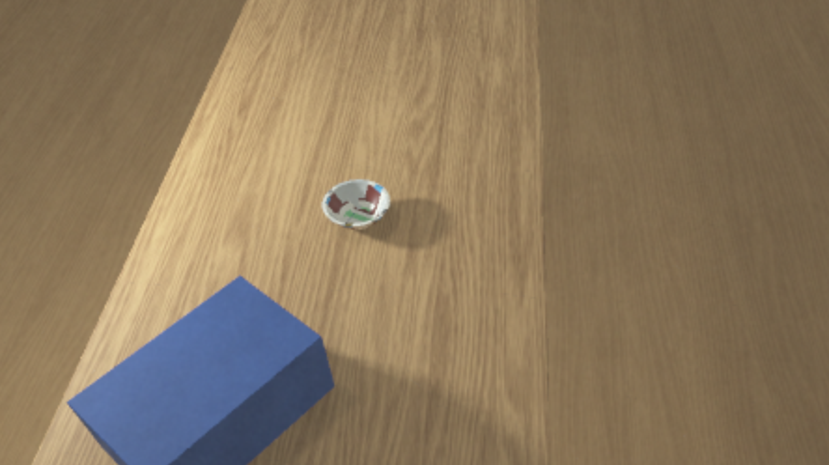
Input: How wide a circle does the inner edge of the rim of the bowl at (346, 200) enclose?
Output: 0.076 meters
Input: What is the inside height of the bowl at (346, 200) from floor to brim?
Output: 0.028 meters
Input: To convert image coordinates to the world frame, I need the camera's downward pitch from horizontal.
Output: 45 degrees
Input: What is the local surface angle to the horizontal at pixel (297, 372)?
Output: 89 degrees
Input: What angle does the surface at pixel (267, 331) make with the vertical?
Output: 90 degrees
